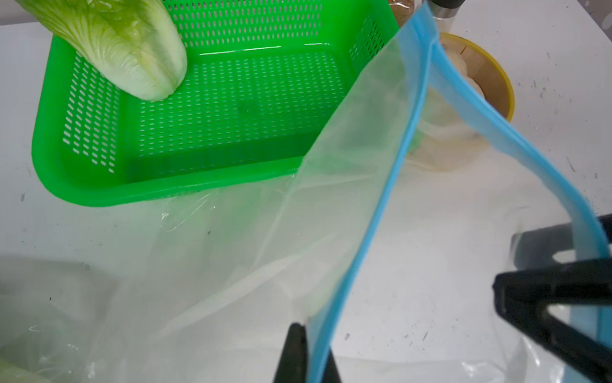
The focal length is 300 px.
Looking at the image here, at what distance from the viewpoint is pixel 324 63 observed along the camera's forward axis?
433mm

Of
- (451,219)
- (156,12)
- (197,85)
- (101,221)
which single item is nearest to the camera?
(156,12)

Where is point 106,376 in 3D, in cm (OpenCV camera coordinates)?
(-18.5, 15.8, 28.9)

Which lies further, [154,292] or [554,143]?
[554,143]

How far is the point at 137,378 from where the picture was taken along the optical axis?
0.955 feet

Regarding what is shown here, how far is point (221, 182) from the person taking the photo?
26.3cm

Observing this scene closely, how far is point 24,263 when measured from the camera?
0.313 metres

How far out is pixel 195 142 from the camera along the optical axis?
1.222 feet

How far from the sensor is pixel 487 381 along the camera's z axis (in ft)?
1.041

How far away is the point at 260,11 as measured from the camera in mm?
389

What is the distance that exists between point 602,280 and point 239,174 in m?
0.231

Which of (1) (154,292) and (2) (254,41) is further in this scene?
(2) (254,41)

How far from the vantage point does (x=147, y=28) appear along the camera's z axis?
0.299 meters

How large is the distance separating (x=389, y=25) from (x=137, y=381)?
43.5 cm

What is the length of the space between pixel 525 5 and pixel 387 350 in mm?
602

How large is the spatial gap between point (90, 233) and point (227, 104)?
0.692 feet

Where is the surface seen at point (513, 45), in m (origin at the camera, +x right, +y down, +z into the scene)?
(0.348, -0.230, 0.487)

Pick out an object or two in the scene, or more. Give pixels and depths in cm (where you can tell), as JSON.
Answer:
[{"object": "yellow bowl", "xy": [496, 87], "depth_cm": 37.9}, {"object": "green mesh basket", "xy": [247, 97]}]
